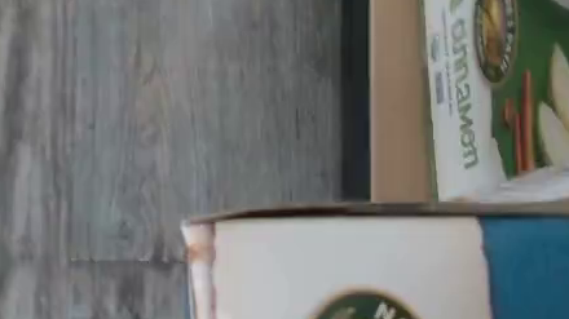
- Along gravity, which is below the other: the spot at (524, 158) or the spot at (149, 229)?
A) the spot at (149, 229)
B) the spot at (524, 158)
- A
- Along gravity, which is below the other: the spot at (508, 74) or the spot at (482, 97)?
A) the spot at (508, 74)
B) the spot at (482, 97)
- B
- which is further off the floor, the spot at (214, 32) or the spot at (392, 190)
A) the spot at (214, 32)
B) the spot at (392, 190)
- B
